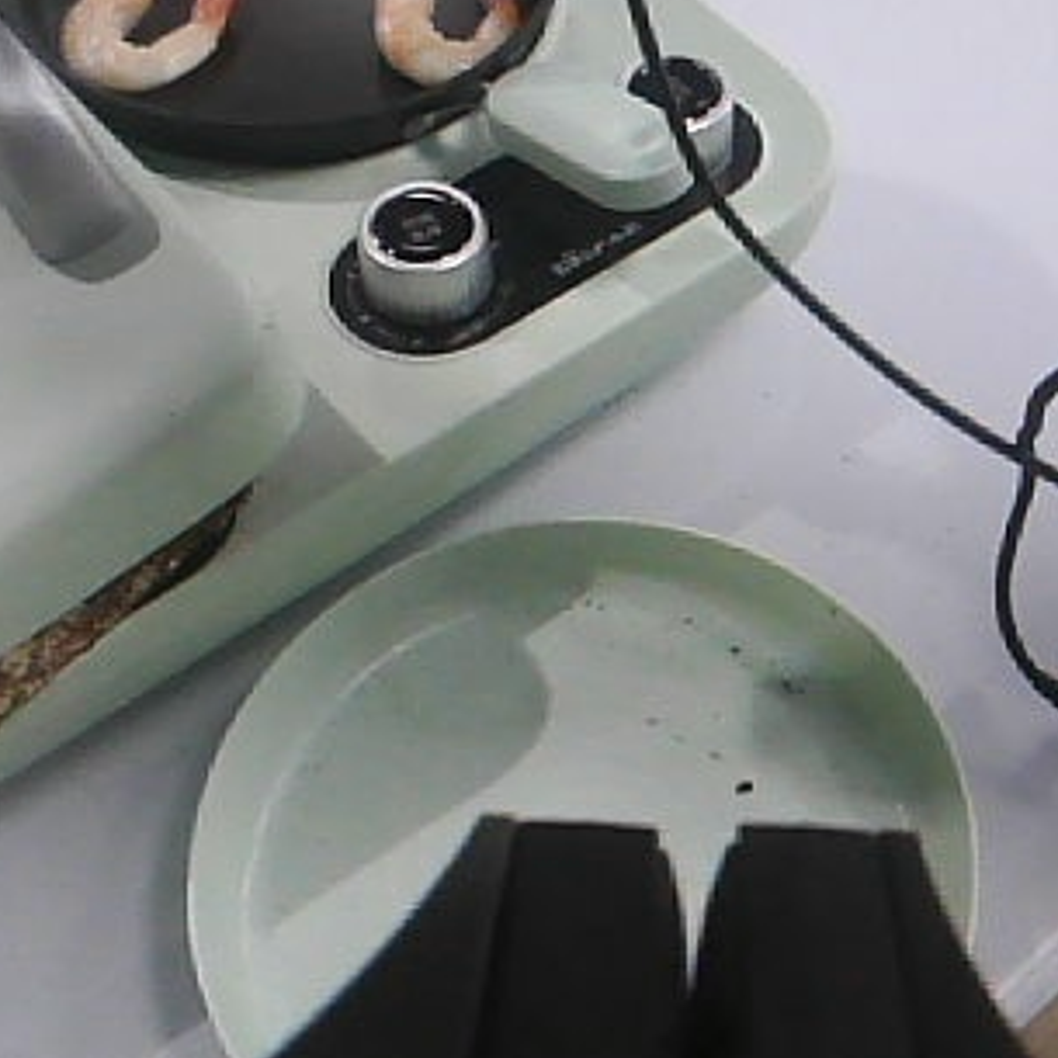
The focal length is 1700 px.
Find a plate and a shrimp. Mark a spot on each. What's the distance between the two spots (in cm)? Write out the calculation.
Plate: at (646, 674), depth ≈ 44.7 cm
Shrimp: at (116, 5), depth ≈ 50.0 cm
Offset in the image plane ≈ 24.8 cm
Depth offset = 50.0 − 44.7 = 5.3 cm
Distance = √(offset in the image plane² + depth offset²) = √(24.8² + 5.3²) = 25.4 cm
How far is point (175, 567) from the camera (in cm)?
38.5
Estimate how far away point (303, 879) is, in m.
0.409
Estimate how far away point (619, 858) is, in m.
0.110
